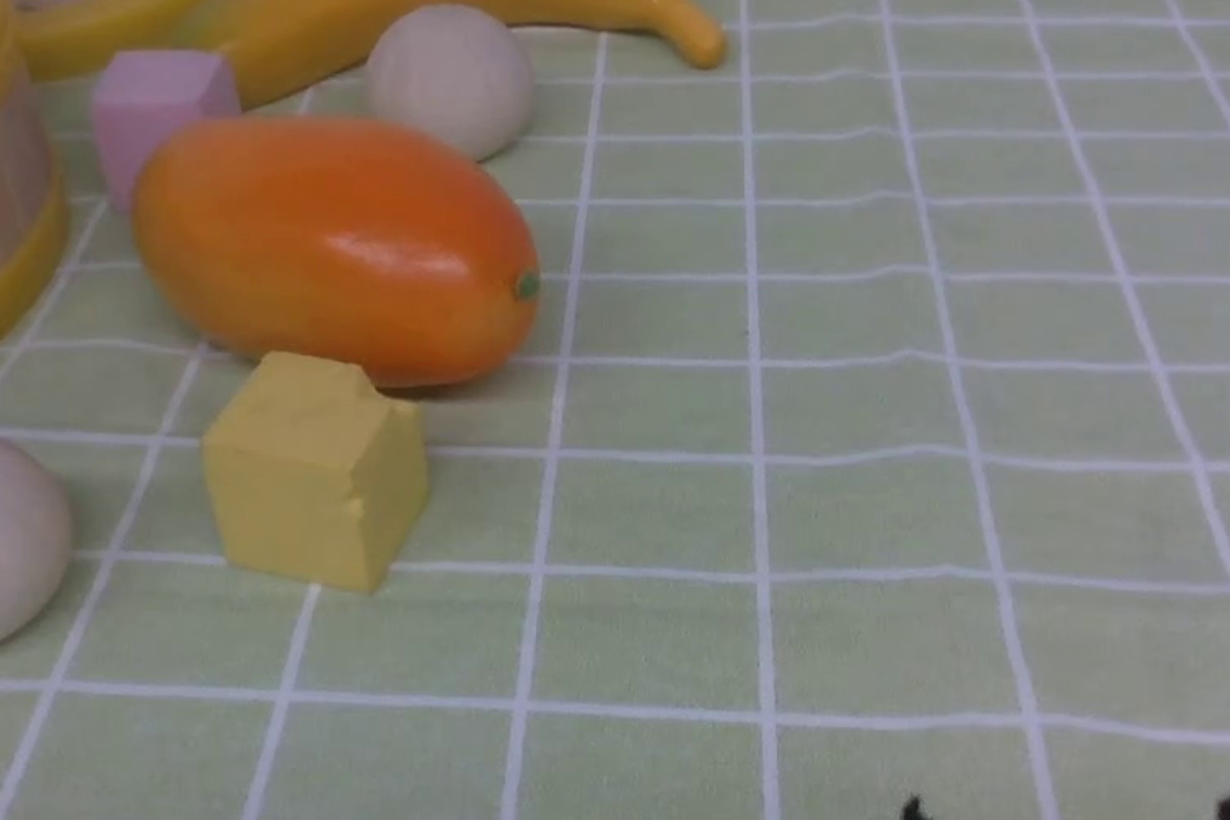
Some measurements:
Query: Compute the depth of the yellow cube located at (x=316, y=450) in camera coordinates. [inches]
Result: Somewhere near 11.8 inches.
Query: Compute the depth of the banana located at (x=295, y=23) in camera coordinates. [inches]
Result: Somewhere near 19.1 inches.
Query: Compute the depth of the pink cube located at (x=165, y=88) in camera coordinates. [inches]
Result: Somewhere near 16.6 inches.
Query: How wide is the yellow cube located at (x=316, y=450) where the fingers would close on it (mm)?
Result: About 52 millimeters.
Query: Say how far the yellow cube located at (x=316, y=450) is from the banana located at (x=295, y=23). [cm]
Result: Around 24.4 centimeters, point to point.
